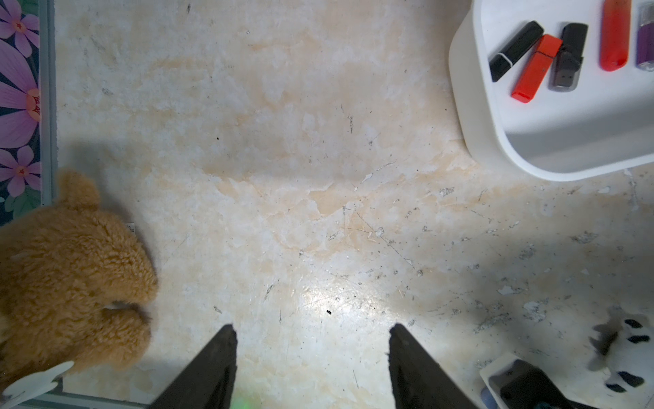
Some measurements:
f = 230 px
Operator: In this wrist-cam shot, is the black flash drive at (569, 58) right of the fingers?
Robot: Yes.
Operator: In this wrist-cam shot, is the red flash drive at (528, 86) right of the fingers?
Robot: Yes.
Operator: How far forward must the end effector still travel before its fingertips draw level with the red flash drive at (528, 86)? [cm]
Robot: Still 17.4 cm.
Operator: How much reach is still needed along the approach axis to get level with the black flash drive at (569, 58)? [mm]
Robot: 180 mm or so.
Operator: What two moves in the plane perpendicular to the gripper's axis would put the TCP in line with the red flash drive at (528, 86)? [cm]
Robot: Move 19.3 cm to the right and 8.4 cm up.
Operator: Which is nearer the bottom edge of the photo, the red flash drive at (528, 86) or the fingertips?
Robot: The fingertips are nearer the bottom of the photo than the red flash drive at (528, 86).
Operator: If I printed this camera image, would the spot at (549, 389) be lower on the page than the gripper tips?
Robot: Yes.
